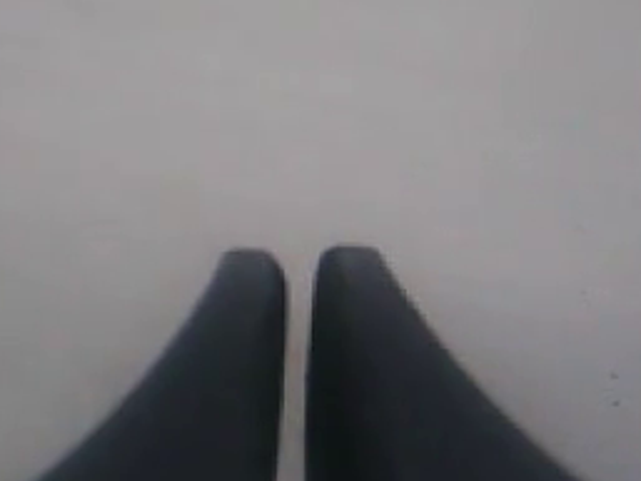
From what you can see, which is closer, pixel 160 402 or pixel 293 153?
pixel 160 402

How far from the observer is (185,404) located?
86mm

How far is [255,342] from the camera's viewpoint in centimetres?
9.6

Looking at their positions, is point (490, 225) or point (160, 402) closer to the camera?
point (160, 402)

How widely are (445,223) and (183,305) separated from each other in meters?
0.098

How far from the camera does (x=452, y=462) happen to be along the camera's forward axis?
3.16 inches

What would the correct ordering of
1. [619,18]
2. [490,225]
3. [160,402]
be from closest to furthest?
[160,402], [490,225], [619,18]

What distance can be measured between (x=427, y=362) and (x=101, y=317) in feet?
0.829

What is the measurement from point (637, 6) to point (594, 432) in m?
0.284

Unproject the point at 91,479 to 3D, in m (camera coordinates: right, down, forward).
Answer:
(-0.014, 0.014, 0.076)

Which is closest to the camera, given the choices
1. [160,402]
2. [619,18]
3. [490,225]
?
[160,402]

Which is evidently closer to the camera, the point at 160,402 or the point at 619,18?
the point at 160,402

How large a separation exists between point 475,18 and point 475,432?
1.486 feet

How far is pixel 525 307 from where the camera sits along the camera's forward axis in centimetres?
37.6

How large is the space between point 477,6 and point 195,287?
23.7cm

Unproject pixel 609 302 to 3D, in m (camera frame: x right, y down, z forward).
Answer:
(0.089, 0.019, 0.386)

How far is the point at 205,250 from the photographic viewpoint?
0.368 m

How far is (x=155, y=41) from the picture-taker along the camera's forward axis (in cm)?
45.6

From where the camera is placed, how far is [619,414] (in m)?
0.349

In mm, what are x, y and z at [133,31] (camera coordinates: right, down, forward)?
(-71, -79, 457)

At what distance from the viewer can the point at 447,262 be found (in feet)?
1.266

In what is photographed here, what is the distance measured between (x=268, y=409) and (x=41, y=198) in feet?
0.967

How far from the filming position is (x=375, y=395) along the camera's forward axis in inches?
3.52
